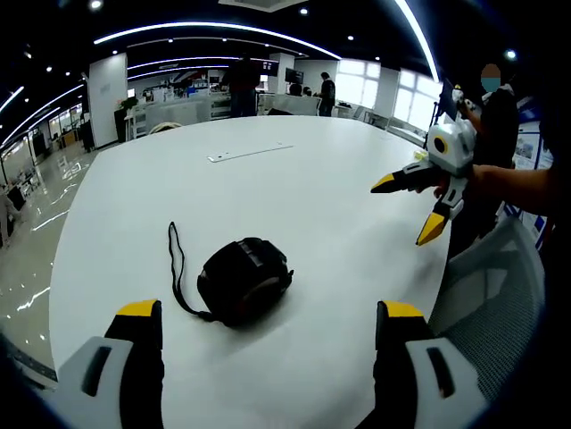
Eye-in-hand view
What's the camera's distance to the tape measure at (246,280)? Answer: around 0.145 m
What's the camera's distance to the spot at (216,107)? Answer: around 2.696 m
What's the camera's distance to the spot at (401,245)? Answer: around 0.289 m
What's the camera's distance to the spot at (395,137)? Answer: around 1.337 m
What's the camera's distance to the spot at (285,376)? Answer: around 0.133 m
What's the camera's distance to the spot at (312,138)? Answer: around 0.755 m
